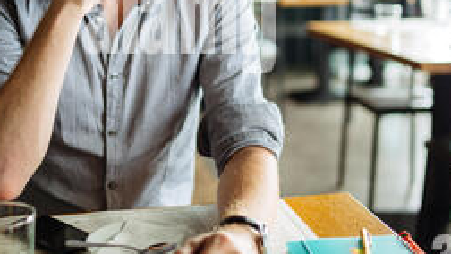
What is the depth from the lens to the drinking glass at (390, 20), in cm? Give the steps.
Opposite edges: (390, 2), (390, 33)
Physical size parallel to the image plane ≈ 14.1 cm
Apparent size = 33 − 2 = 31 px
Focal length ≈ 650 px
Distance = focal length × physical size ÷ apparent size = 650 × 14.1 ÷ 31 = 295.6 cm
